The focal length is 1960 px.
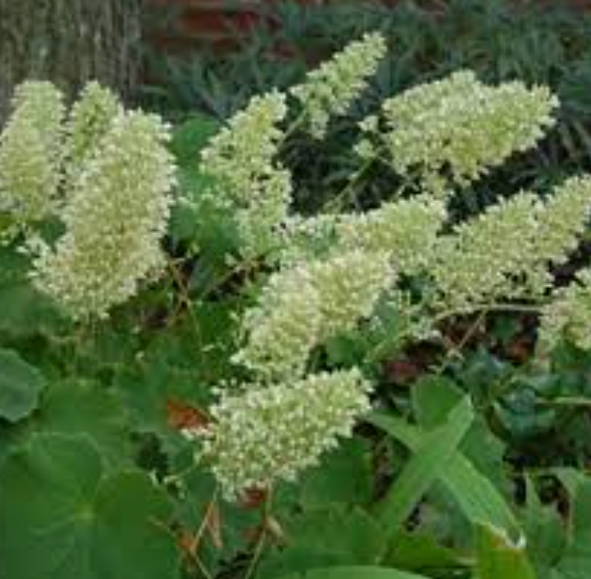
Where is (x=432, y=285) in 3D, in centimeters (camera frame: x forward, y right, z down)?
(270, 19, -1)

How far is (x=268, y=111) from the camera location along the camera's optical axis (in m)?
2.66

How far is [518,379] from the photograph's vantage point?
3117 mm

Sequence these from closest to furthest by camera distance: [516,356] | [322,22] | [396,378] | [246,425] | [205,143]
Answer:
[246,425] → [205,143] → [396,378] → [516,356] → [322,22]

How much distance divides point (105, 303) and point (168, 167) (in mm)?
189

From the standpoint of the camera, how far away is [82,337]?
105 inches

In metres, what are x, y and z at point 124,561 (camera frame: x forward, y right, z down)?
(2.24, -0.20, 0.31)

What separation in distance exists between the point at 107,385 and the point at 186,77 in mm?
3546

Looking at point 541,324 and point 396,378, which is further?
point 396,378

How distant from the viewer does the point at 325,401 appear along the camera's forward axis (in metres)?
2.03

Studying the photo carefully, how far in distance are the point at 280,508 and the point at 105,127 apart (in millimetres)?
650

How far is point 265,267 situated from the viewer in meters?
2.94

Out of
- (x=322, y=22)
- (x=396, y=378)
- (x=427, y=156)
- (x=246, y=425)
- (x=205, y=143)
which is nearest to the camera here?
(x=246, y=425)

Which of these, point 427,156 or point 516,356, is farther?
point 516,356

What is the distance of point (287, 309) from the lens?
2062 mm

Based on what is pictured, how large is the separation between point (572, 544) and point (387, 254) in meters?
0.50

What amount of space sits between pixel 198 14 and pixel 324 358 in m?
4.33

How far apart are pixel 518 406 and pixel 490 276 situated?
0.79m

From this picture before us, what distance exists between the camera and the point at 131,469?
226 centimetres

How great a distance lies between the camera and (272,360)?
209 centimetres

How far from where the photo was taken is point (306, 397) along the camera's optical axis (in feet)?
6.67

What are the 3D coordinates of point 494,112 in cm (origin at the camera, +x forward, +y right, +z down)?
(263, 27, -24)

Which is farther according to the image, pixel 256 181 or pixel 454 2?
pixel 454 2
